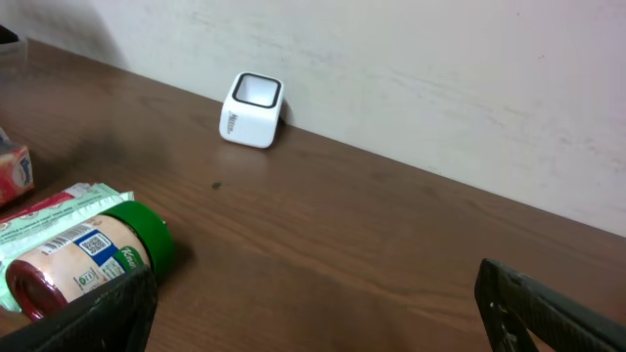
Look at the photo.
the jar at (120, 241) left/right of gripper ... left
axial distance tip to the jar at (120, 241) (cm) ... 10.9
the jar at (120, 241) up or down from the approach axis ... down
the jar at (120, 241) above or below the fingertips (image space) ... above
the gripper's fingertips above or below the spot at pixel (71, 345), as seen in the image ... above
